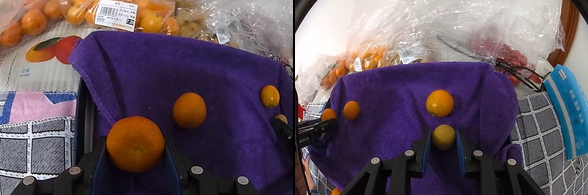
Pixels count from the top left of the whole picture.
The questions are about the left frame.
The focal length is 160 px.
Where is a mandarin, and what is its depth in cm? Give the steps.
Pixel: (135, 144)
Edges: (109, 157), (160, 131)
Span in pixels = √((160 − 109)² + (157 − 131)²) = 57 px
Physical span ≈ 3.7 cm
Depth = focal length × physical span ÷ span in pixels = 160 × 3.7 ÷ 57 = 10.4 cm
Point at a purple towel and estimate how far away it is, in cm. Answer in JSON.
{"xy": [189, 65], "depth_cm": 17.9}
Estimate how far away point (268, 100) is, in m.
0.169
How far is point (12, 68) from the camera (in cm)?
15.5
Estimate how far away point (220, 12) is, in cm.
17.5
